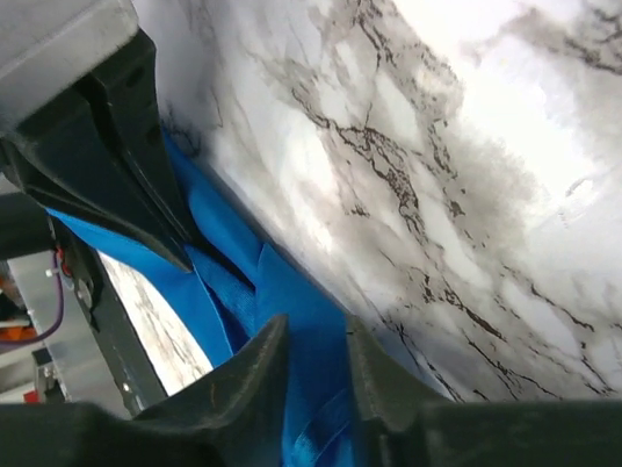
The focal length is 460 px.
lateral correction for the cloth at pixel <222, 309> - left
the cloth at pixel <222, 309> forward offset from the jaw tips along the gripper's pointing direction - 1.4 inches
